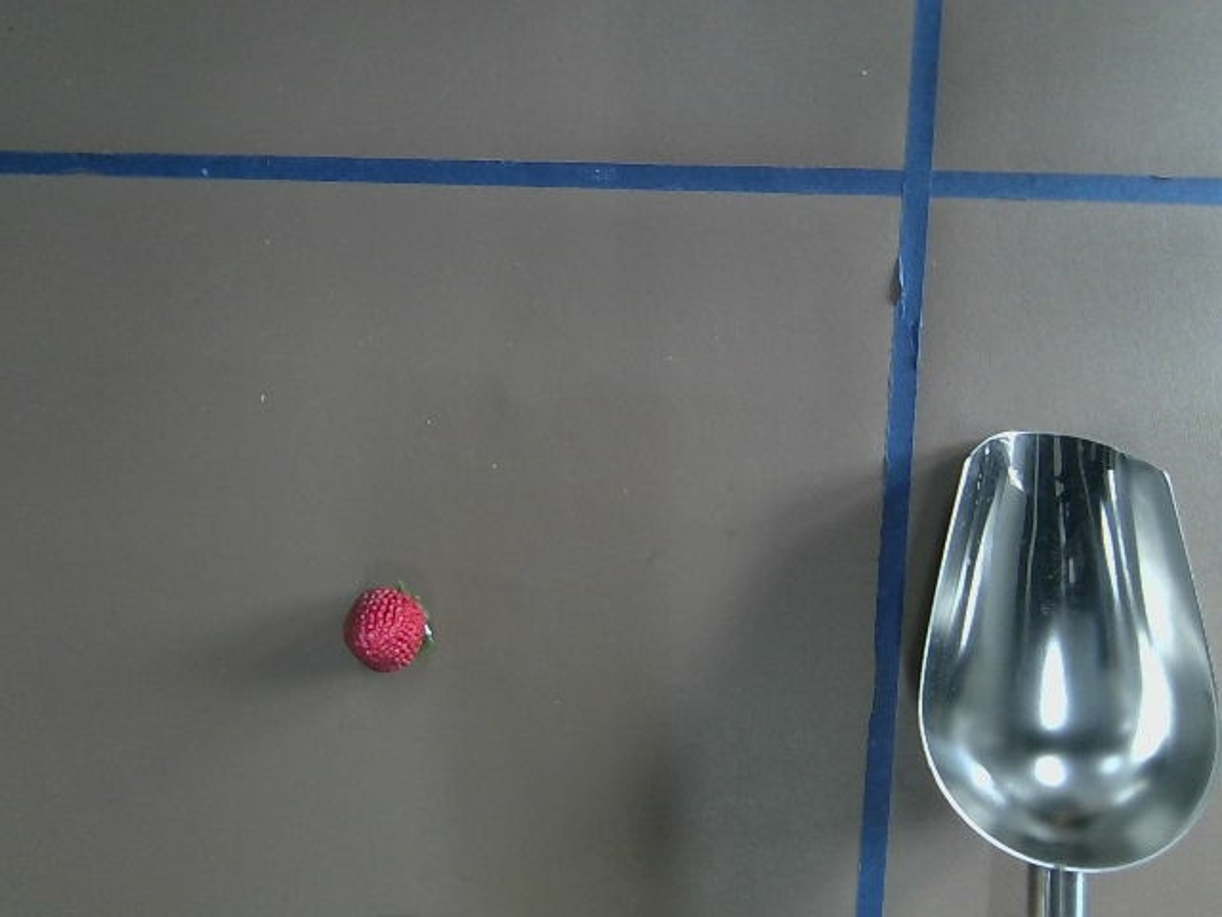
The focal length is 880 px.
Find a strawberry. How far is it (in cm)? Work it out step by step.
Location: (388, 631)
Opposite edges: (357, 657), (416, 598)
Span in pixels = sqrt((416 - 357)^2 + (657 - 598)^2) = 83 px
True span: about 3.2 cm
Distance from the camera = focal length * true span / span in pixels = 880 * 3.2 / 83 = 33.9 cm
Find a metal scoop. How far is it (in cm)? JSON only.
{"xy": [1066, 677], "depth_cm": 30.9}
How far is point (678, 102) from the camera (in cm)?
34.4
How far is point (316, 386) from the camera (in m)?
0.362
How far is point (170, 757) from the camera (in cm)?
37.1
